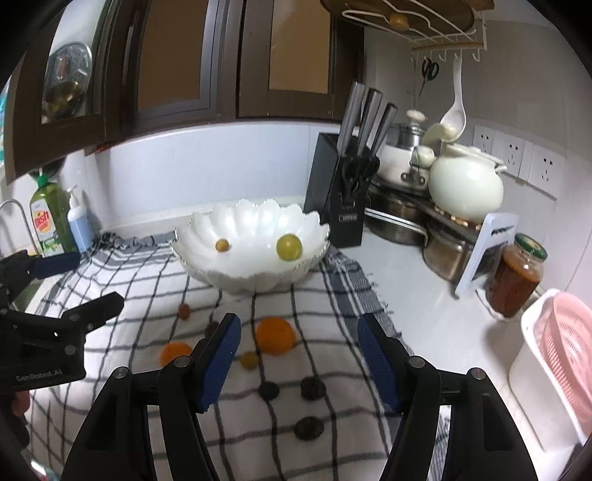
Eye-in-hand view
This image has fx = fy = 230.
[request] If a flash went off at the camera, which object would its light reach first, the larger yellow-green fruit at <288, 246> or the orange at <274, 335>?
[reply] the orange
[request] When rendering a z-buffer whose values increase with distance from the camera, which has the smaller value, the orange at <274, 335> or the larger yellow-green fruit at <288, 246>?
[reply] the orange
